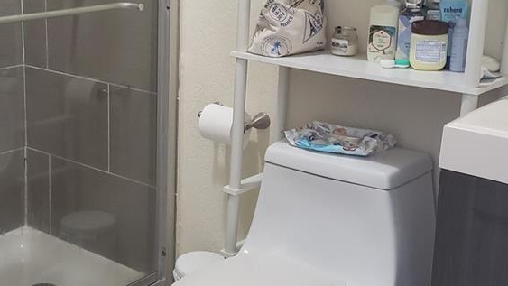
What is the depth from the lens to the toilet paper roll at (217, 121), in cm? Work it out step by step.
Opposite edges: (214, 102), (214, 143)
Physical size across the line of sight: about 10.9 cm
Size in the image = 143 - 102 = 41 px
Focal length: about 810 px
Depth = focal length * physical size / size in the image = 810 * 10.9 / 41 = 215.3 cm
